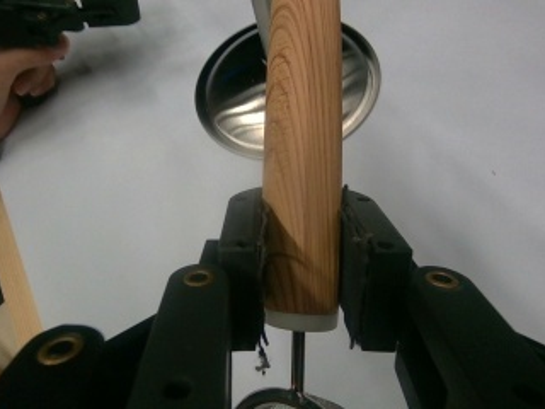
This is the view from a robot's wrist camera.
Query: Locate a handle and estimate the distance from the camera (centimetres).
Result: [302, 128], 9.8 centimeters
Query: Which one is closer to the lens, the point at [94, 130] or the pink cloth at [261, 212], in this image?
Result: No pink cloth in this image.
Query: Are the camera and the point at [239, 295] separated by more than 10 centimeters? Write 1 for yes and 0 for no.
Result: 0
